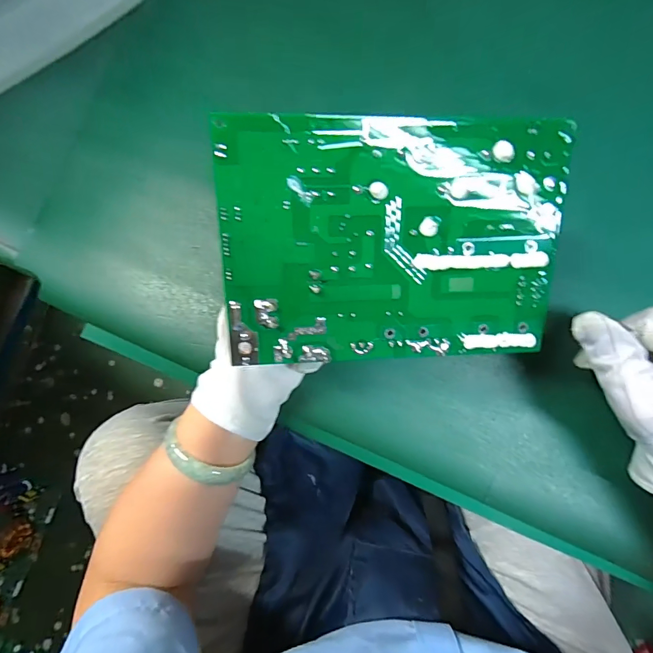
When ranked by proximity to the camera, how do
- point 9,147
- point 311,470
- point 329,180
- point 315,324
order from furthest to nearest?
point 311,470, point 9,147, point 315,324, point 329,180

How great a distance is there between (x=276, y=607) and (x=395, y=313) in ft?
1.06

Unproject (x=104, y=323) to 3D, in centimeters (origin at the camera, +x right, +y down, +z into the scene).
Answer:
(-19.0, -0.2, 34.5)

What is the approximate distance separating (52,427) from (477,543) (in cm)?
82.8

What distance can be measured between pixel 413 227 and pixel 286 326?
9.4 cm

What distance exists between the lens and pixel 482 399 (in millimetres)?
320

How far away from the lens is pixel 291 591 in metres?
0.39

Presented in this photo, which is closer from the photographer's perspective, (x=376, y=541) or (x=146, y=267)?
(x=146, y=267)

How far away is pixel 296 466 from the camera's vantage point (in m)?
0.49

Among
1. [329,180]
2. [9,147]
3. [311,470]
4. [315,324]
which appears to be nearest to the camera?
[329,180]

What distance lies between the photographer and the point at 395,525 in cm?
48.0

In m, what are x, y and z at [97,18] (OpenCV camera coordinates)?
(-0.213, -0.287, 0.376)

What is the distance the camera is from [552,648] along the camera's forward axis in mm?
372

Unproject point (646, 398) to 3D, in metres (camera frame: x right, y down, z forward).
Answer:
(0.180, 0.041, 0.227)

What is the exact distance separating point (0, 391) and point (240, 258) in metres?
0.88

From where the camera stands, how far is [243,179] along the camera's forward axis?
214 millimetres

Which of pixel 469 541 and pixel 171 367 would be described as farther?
pixel 469 541

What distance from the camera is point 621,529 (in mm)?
304

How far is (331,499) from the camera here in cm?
48.7

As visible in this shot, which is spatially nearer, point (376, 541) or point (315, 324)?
point (315, 324)

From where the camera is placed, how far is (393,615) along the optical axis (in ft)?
1.18

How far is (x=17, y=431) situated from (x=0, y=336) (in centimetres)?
20.6

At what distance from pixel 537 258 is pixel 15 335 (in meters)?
0.99
